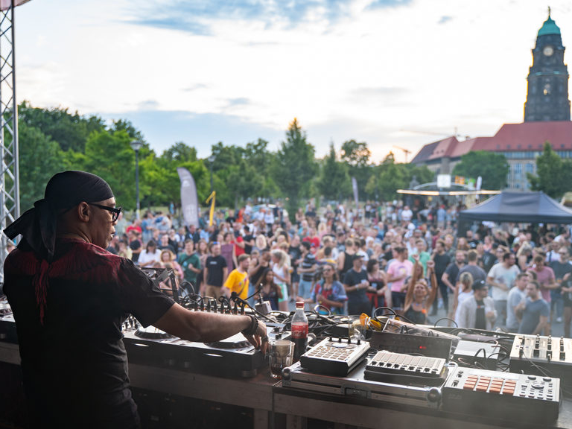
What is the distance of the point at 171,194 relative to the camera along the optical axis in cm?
3817

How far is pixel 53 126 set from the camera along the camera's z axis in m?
43.4

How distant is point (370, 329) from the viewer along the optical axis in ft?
9.19

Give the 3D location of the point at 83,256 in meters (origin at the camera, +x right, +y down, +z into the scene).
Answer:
(-0.71, 0.15, 1.79)

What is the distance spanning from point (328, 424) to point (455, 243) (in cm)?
1459

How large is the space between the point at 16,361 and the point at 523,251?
8809 millimetres

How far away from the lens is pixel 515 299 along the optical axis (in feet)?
21.5

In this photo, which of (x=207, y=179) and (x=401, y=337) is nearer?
(x=401, y=337)

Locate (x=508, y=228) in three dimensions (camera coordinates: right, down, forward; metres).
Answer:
(9.13, 0.57, 22.20)

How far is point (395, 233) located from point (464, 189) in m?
26.8

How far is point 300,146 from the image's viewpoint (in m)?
38.4

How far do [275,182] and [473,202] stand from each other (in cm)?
2284

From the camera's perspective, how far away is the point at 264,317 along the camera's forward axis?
319cm

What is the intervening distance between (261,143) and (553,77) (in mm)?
50190

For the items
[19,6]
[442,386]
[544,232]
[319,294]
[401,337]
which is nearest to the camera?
[442,386]

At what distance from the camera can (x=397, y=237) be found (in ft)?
34.1

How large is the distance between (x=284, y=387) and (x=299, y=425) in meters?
0.19

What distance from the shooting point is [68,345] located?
5.85ft

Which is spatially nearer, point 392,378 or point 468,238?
point 392,378

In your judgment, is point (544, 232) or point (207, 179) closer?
point (544, 232)

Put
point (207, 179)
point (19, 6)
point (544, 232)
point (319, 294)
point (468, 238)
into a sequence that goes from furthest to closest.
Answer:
point (207, 179)
point (544, 232)
point (468, 238)
point (319, 294)
point (19, 6)

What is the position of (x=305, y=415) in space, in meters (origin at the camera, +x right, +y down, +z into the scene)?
(0.08, 0.85, 2.22)

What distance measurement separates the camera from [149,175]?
3449cm
